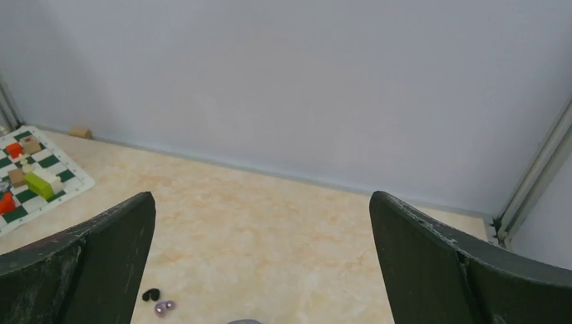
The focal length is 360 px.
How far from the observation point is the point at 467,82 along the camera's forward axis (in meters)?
0.598

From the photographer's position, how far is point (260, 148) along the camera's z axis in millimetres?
792

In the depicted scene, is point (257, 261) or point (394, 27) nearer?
point (394, 27)

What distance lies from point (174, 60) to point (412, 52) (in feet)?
1.469

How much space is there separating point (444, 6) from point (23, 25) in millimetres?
836

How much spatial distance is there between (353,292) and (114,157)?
23.48 inches

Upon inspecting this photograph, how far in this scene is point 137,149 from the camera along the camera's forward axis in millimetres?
850

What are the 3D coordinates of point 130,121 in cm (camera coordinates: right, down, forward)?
(-37.1, -9.7, 84.0)

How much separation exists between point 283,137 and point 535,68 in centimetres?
44.8

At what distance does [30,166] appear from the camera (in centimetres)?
76.9

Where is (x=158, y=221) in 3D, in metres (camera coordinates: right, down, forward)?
(-0.243, 0.114, 0.677)

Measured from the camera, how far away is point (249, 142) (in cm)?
79.0

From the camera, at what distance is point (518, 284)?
6.5cm

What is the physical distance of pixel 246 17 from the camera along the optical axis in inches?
24.33

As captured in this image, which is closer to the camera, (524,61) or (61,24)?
(524,61)

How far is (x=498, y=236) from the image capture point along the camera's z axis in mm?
737

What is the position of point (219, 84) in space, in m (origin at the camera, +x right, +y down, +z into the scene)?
(-0.133, -0.155, 0.715)

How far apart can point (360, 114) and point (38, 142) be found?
761 millimetres

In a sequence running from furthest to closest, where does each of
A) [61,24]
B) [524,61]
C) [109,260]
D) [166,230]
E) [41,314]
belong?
[61,24]
[166,230]
[524,61]
[109,260]
[41,314]

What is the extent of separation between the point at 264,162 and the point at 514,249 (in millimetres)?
523

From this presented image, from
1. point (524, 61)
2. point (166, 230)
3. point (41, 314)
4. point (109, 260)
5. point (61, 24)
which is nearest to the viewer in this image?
point (41, 314)

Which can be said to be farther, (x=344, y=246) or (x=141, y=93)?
(x=141, y=93)

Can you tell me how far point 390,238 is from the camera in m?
0.127
